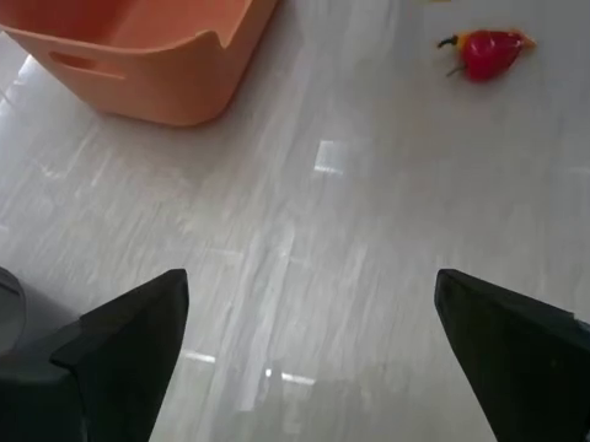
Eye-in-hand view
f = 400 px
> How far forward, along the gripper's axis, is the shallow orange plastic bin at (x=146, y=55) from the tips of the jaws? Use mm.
Estimated 115 mm.
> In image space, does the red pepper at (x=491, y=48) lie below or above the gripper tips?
In the picture, the red pepper at (x=491, y=48) is above the gripper tips.
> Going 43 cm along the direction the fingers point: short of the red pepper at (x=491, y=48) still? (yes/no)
No.
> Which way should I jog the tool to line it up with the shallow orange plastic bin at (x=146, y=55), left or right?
I'm going with left.
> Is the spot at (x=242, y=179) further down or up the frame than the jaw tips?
In the frame, the spot at (x=242, y=179) appears further up.
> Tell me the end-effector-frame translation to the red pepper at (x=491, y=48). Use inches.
It's 4.9 in right, 2.9 in up and 6.9 in forward in the gripper's frame.
